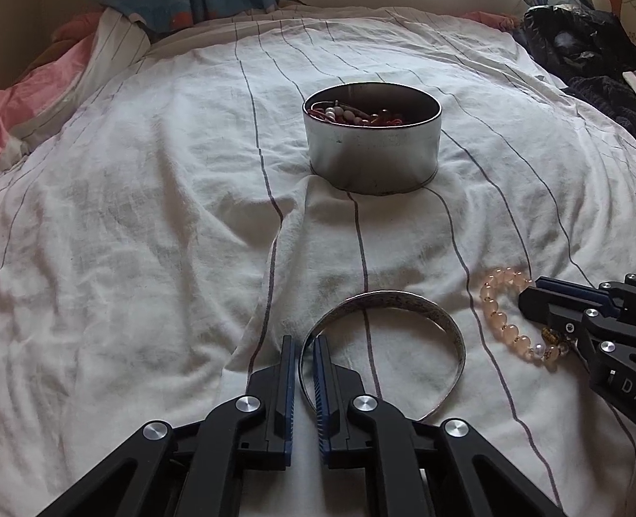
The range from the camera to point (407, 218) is 6.3 inches.
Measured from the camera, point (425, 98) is 7.6 inches away.
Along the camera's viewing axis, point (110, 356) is 3.9 inches out.
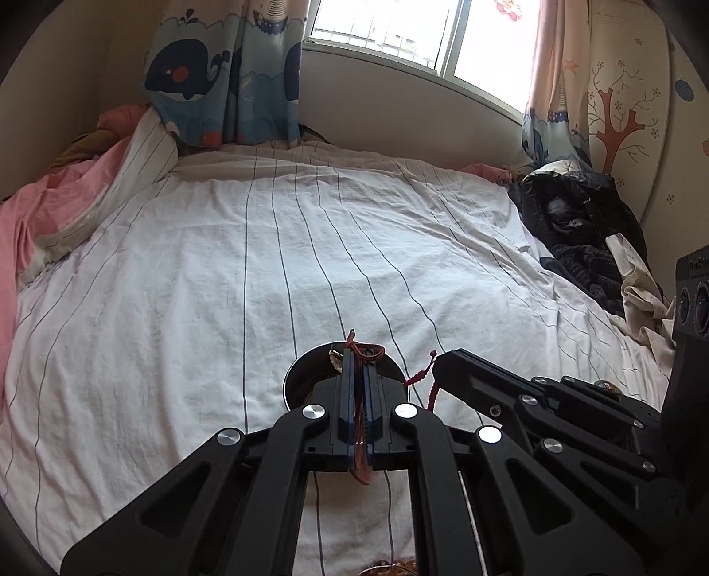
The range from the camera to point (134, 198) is 16.8 inches.
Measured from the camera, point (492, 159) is 42.0 inches away.
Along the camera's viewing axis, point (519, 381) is 3.8 inches out.
